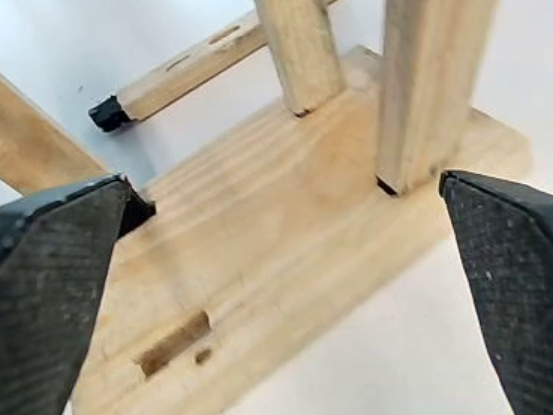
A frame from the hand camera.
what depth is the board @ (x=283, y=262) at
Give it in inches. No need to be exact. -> 8 in.
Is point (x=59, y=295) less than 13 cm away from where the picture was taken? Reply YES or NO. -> YES.
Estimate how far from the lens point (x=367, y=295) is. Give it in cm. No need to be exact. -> 20 cm.
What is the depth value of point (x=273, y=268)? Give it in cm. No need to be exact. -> 21 cm.
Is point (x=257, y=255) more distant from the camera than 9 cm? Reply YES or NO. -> YES.
